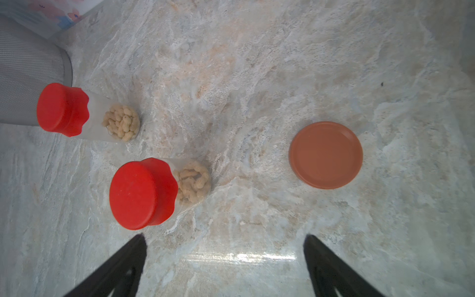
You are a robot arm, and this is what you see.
Figure out the length of the jar located at (x=157, y=188). Answer in millimeters. A rough figure will do. Tell me briefly.
=> It's 129 mm long.
What is the distance between the camera and the jar located at (x=157, y=188)? Answer in millimeters. A rough figure will do. Tell me briefly.
=> It's 161 mm away.
Report the point-to-point distance between the jar located at (x=157, y=188) and the brown lid located at (x=325, y=153). Answer in millimeters. A rough figure will do. Tell me briefly.
=> The distance is about 202 mm.
Find the distance between the brown lid and the camera. Answer in millimeters. A rough figure will do. Tell me briefly.
=> 212 mm or so.
